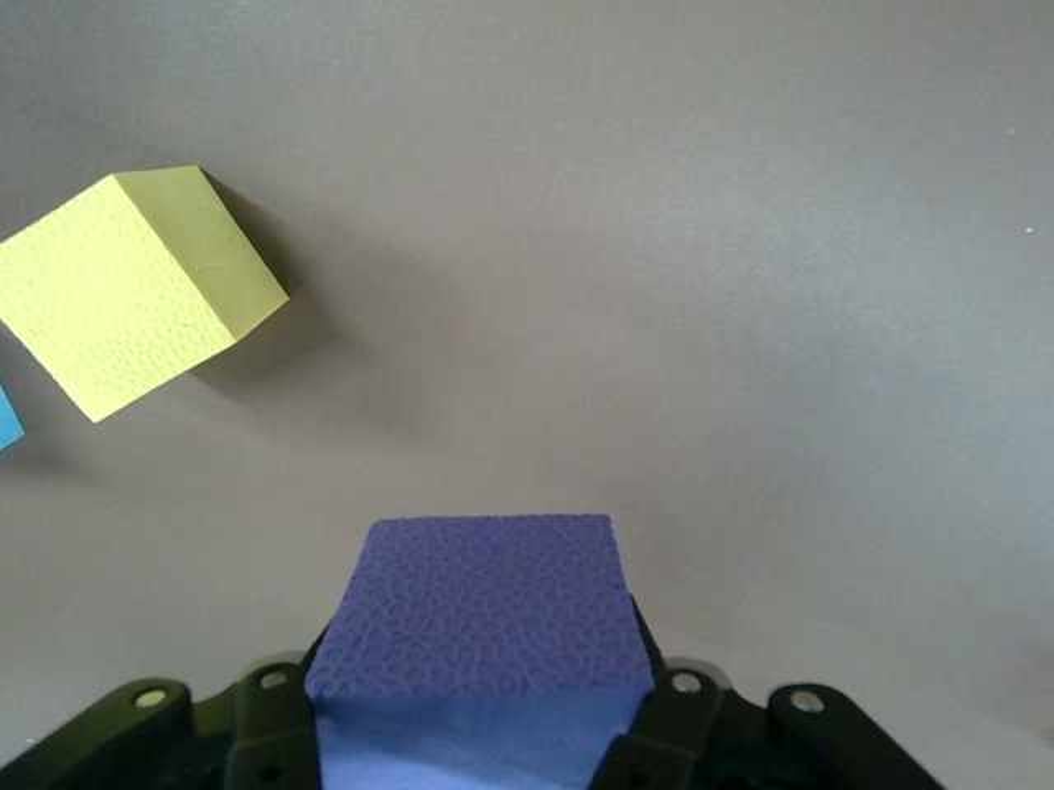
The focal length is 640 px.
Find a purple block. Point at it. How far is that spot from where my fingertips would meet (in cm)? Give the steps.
Where the fingertips would meet: pixel (492, 643), depth ≈ 16.4 cm
Purple block: pixel (481, 662), depth ≈ 10.9 cm
Forward = object depth − fingertip depth = 10.9 − 16.4 = -5.5 cm
Right of the fingertips ≈ 0.2 cm
Down from the fingertips ≈ -1.8 cm
Straight-line distance = √(forward² + right² + down²) = √((-5.5)² + 0.2² + (-1.8)²) = 5.8 cm
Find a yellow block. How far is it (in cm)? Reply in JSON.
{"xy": [137, 280], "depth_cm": 19.8}
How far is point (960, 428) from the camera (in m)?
0.306
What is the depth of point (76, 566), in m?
0.311
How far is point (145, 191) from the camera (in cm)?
20.0
